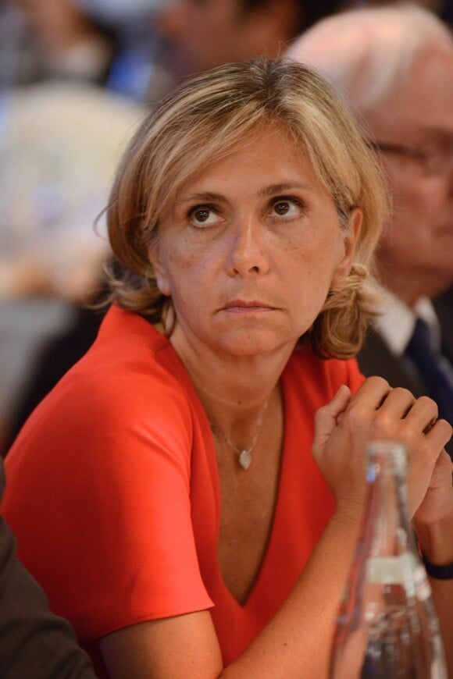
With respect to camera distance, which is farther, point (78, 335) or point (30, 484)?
point (78, 335)

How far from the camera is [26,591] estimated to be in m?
2.04

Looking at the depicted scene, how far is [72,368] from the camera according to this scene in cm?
274

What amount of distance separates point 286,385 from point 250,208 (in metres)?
0.60

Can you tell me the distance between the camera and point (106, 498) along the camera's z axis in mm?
2426

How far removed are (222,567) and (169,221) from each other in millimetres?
483

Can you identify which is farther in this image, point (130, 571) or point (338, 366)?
point (338, 366)

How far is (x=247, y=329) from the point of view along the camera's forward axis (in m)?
2.55

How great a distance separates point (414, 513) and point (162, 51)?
603 cm

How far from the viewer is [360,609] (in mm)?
1775

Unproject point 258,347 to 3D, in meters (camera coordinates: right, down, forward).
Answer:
(0.04, 0.01, 2.58)

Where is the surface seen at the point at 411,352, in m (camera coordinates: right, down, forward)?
(0.37, 0.03, 4.08)

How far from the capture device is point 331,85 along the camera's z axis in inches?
109

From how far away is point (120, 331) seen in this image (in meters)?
2.87

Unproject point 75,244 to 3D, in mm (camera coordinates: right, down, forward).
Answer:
(-565, -355, 7664)

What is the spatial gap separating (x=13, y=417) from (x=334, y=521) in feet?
10.7

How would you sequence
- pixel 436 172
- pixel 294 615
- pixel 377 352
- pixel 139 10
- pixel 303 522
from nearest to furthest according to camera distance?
pixel 294 615 → pixel 303 522 → pixel 377 352 → pixel 436 172 → pixel 139 10

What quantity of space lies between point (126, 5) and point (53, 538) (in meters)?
6.35

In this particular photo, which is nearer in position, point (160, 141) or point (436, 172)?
point (160, 141)

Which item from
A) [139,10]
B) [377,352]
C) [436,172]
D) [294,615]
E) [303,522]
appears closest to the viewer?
[294,615]

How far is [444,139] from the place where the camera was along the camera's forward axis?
4168mm

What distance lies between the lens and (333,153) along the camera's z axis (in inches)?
104

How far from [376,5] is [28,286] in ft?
8.40
